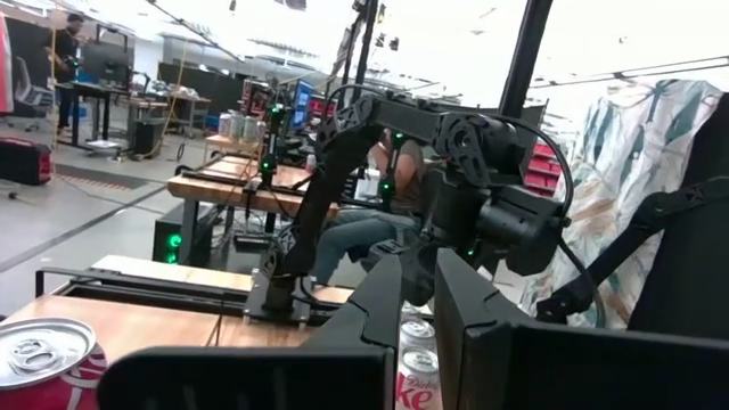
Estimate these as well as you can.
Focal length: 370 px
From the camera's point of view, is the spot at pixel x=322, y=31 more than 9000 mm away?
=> No
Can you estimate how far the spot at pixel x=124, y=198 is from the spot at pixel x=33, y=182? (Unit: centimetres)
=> 82.7 cm
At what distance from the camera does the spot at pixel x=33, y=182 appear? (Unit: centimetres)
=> 351.1 cm
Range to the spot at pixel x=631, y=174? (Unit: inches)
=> 73.9 in
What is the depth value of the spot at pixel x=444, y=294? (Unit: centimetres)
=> 8.7 cm
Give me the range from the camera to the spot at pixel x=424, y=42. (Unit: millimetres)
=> 5312 mm
